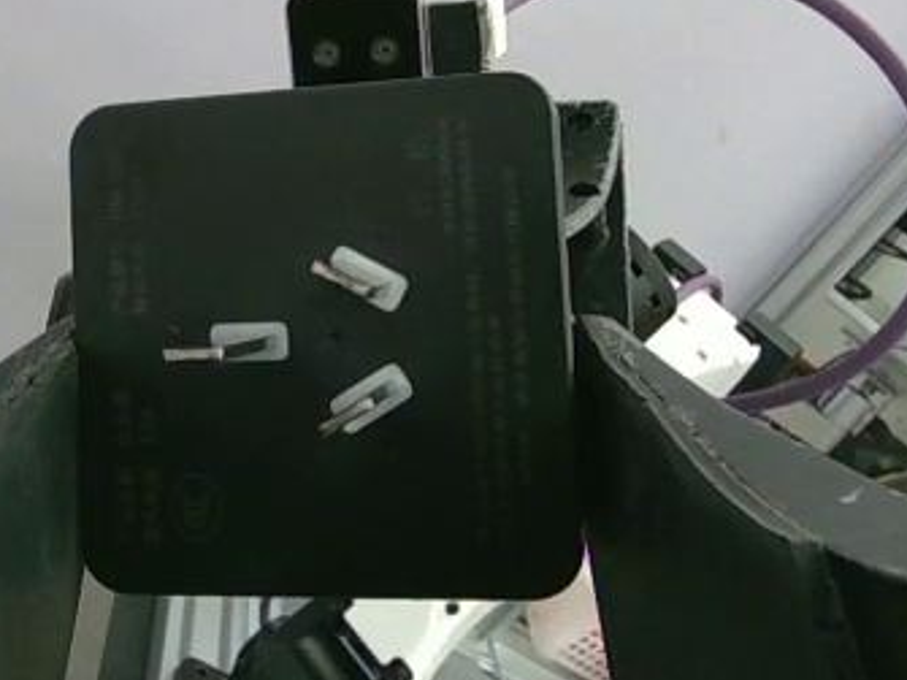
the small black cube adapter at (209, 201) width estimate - 59 millimetres.
